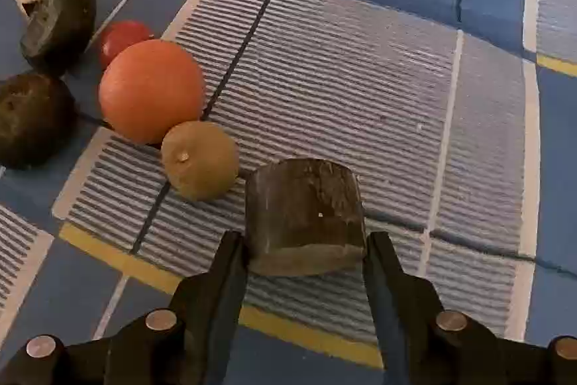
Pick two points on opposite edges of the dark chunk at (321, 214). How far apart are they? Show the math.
True size ≈ 3.3 cm
Endpoints: (245, 222), (364, 210)
Size in pixels = sqrt((364 - 245)^2 + (222 - 210)^2) = 120 px
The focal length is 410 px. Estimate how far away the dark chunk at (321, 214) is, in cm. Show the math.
Depth = focal length * true size / size in pixels = 410 * 3.3 / 120 = 11.3 cm
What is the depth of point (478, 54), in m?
0.18
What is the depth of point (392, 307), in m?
0.08
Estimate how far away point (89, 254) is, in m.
0.12
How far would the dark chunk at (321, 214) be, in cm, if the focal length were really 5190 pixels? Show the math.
Depth = focal length * true size / size in pixels = 5190 * 3.3 / 120 = 142.7 cm
